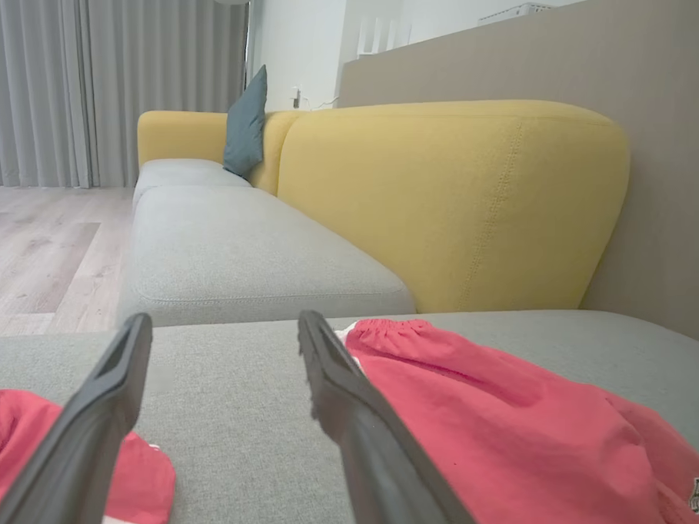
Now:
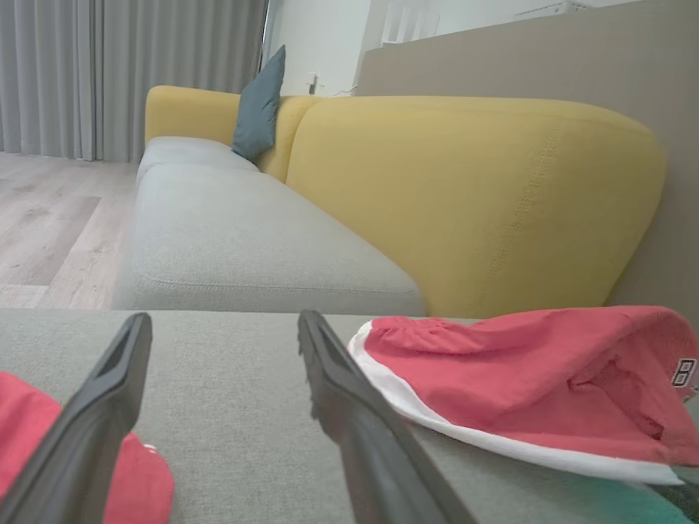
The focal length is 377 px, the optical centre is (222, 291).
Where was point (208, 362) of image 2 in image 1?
[204, 370]
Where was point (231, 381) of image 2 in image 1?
[226, 385]
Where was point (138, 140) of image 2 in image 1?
[132, 164]
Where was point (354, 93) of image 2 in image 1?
[336, 104]
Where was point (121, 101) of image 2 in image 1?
[113, 129]
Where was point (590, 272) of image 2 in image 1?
[569, 259]
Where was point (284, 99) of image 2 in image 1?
[269, 115]
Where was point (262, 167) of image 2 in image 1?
[253, 182]
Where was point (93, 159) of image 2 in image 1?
[90, 186]
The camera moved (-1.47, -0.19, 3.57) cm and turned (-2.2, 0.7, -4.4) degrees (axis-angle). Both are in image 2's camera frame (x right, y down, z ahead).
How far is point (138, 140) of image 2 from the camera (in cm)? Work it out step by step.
Same point in image 1: (132, 164)
Lens distortion: small
Without the rotation = (132, 164) rotated by (2.2, -0.7, 4.4) degrees = (137, 140)
Shift in x = 137 - 138 = -1 px, too small to triangulate
Depth ≈ 341.9 cm
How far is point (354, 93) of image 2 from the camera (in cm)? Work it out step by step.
Same point in image 1: (336, 104)
Lens distortion: small
Without the rotation = (336, 104) rotated by (2.2, -0.7, 4.4) degrees = (348, 96)
Shift in x = 348 - 354 = -6 px, too small to triangulate
Depth ≈ 170.4 cm
